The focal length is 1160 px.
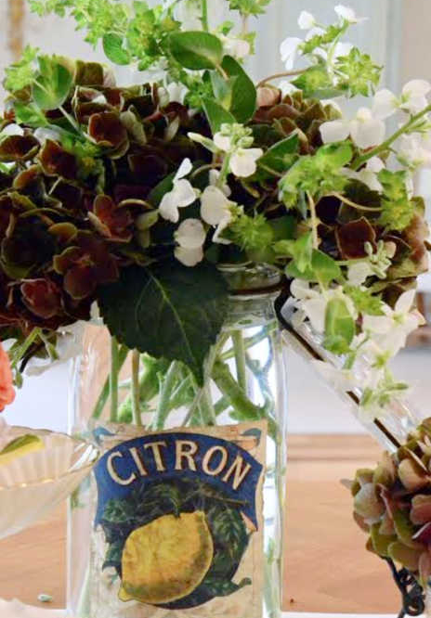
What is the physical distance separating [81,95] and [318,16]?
218 inches

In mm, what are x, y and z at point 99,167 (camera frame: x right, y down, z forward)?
(-76, -94, 771)

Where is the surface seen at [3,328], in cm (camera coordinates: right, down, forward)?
(-15, 1, 83)

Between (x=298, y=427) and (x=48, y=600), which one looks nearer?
(x=48, y=600)

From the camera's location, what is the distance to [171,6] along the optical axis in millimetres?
798

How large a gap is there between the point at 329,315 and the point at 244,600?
0.80 feet

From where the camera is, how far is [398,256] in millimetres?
809

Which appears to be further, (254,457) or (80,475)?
(254,457)

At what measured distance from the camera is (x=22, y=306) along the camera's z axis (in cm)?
80

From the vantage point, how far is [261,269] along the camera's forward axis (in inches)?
32.0

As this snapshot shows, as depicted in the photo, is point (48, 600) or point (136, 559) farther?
point (48, 600)

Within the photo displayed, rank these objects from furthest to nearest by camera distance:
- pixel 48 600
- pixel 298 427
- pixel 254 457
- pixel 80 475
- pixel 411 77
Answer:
pixel 411 77
pixel 298 427
pixel 48 600
pixel 254 457
pixel 80 475

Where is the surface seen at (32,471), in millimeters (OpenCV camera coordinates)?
(-113, 100, 709)

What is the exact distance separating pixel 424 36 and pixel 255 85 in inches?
234

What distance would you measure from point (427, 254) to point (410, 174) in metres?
0.07

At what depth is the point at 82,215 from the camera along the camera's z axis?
2.55 feet

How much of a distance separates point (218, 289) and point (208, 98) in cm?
12

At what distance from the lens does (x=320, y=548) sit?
113cm

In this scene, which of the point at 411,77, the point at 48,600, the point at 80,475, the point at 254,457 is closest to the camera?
the point at 80,475

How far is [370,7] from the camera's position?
19.8 feet

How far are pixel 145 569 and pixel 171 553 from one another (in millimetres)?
22

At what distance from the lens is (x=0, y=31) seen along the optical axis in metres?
6.69

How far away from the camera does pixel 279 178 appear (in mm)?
771
